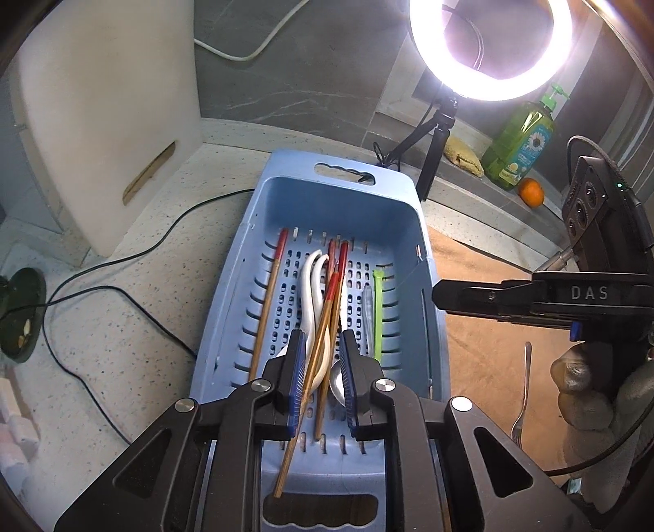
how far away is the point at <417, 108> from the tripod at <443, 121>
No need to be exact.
173 millimeters.

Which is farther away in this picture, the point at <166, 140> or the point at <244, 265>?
The point at <166, 140>.

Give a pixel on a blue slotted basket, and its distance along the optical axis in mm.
<282, 204>, 264 millimeters

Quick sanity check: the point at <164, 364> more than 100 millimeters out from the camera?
Yep.

